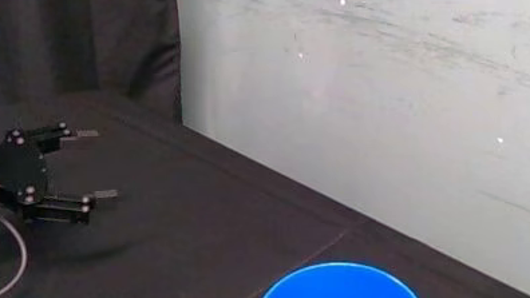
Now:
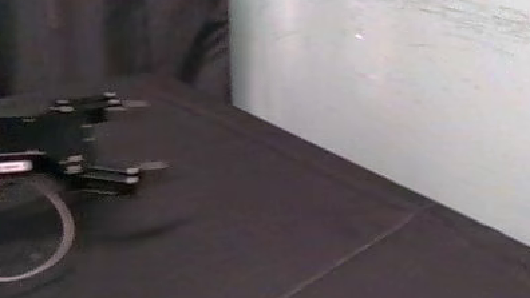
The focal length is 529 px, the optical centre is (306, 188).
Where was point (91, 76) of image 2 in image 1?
[38, 94]
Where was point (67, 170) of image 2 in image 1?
[24, 201]
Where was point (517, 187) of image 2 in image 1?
[447, 199]
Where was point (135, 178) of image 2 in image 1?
[89, 206]
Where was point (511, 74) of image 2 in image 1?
[440, 95]
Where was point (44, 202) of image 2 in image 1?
out of view
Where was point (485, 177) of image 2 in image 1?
[419, 189]
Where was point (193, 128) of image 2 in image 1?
[142, 148]
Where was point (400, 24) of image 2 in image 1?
[340, 46]
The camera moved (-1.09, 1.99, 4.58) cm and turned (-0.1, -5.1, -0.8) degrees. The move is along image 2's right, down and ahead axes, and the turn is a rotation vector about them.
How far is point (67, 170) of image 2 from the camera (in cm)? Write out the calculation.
Same point in image 1: (24, 201)
Lens distortion: small
Without the rotation = (24, 201) rotated by (0.1, 5.1, 0.8) degrees = (82, 196)
Shift in y = 196 - 170 = 26 px
Pixels from centre = 196 - 188 = 8 px
Depth = (focal length · move down - pixels from centre · move ahead) / shift = (529 · 1.99 - 8 · 4.58) / 26 = (1052.71 - 36.64) / 26 = 1016.07 / 26 = 39.1 cm
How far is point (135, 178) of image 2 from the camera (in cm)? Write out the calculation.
Same point in image 1: (89, 206)
Lens distortion: small
Without the rotation = (89, 206) rotated by (0.1, 5.1, 0.8) degrees = (142, 202)
Shift in y = 202 - 178 = 24 px
Pixels from centre = 202 - 188 = 14 px
Depth = (focal length · move down - pixels from centre · move ahead) / shift = (529 · 1.99 - 14 · 4.58) / 24 = (1052.71 - 64.12) / 24 = 988.59 / 24 = 41.2 cm
